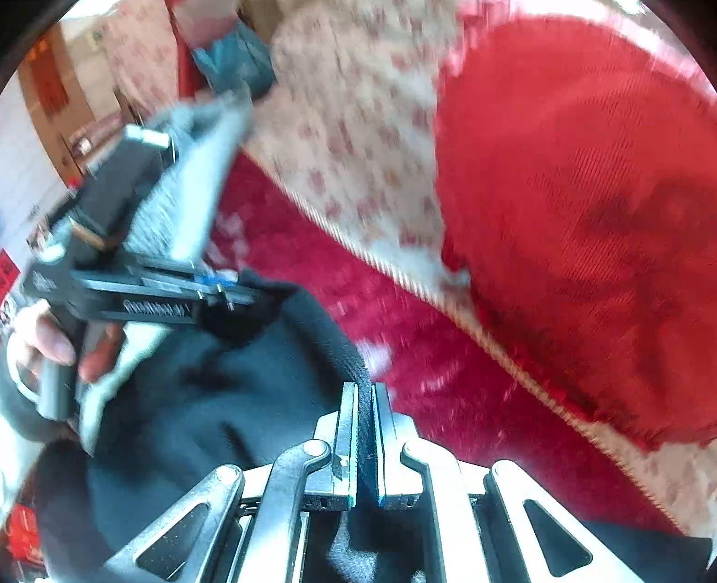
Please report the distance between the lens and the spot at 382,492. In millimetres, please. Reply in plain English.
The depth is 61 mm.
What's the depth of the spot at 486,395 in this frame, in millimetres? Reply in plain English.
159 mm.
Which lies at a shorter distance from the camera: the spot at 258,335 or the spot at 545,129? Reply in plain English.
The spot at 545,129 is closer.
Less than 600 mm from the camera: is that where the spot at 355,154 is?
Yes.
Looking at this photo, what's the depth of the spot at 274,191, in millimetres? Reply in plain English.
Around 341 mm.
What's the distance to the spot at 488,142 from the camera position, in millimetres? Reply in plain English.
About 147 mm from the camera.
Please determine how far apart the spot at 486,395 and the spot at 545,129 are. In millimetres, please. Reply in plain English.
Close to 166 mm.
